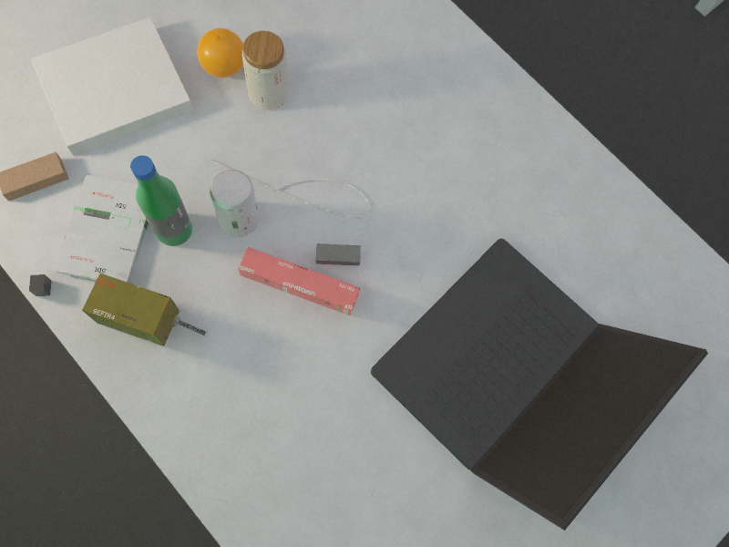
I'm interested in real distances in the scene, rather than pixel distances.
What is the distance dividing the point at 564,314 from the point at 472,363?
0.18 m

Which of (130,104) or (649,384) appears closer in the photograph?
(649,384)

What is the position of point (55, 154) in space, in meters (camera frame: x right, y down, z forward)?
(-0.511, -0.196, 1.164)

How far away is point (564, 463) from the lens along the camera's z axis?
0.97 meters

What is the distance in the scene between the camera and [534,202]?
4.023 feet

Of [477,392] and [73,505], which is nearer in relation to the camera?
[477,392]

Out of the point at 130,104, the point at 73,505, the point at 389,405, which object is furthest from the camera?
the point at 73,505

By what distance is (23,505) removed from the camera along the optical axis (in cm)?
163.4

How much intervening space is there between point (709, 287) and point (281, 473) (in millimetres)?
777

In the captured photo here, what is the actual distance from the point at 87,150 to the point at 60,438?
816mm

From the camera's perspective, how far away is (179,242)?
1.15 metres

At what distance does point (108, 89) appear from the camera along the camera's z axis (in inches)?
47.20

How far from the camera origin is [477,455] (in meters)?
1.07

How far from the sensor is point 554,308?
3.791ft

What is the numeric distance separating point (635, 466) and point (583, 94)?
51.78 inches

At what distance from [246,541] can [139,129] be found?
0.70 meters

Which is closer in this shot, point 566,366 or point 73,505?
point 566,366

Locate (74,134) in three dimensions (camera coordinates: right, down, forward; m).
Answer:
(-0.481, -0.230, 1.169)

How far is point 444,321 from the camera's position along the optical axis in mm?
1136

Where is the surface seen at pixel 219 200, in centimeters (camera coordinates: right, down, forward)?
(-21.8, -11.0, 105.6)

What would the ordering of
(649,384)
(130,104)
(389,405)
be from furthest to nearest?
(130,104)
(389,405)
(649,384)

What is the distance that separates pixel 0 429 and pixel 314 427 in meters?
1.00

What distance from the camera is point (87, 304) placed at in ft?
3.40
